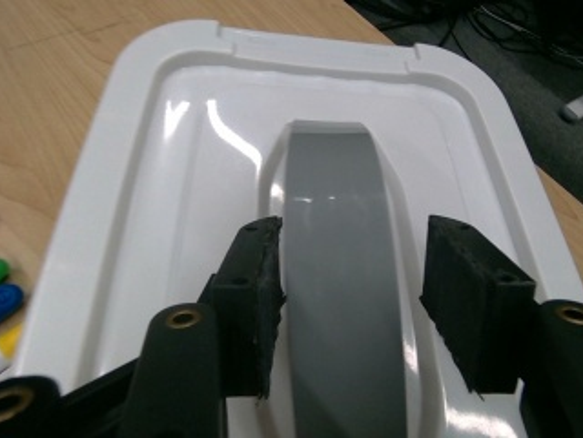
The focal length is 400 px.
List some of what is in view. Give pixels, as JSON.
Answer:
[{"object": "glossy white rectangular lid", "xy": [161, 165]}, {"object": "flat grey plastic handle", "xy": [336, 274]}]

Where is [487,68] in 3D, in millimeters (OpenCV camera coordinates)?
(749, -575, 1456)

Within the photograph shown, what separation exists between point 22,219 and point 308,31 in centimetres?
29.6

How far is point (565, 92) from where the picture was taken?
1433mm

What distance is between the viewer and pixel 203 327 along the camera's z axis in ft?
0.211

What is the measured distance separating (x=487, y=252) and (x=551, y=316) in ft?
0.061

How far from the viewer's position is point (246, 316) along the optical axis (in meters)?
0.071

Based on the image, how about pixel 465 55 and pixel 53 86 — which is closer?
pixel 53 86

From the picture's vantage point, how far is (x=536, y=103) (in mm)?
1385

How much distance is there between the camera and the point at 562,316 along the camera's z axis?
0.207 feet

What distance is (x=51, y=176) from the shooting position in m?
0.283

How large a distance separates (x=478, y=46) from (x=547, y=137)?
0.481m

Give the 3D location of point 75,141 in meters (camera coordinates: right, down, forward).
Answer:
(-0.157, -0.057, 0.300)

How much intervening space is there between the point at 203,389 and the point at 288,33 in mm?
395

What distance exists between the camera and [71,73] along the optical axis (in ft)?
1.090

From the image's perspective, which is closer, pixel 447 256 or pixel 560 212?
pixel 447 256

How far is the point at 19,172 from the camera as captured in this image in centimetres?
28.2

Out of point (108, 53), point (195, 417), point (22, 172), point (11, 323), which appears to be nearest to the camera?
point (195, 417)
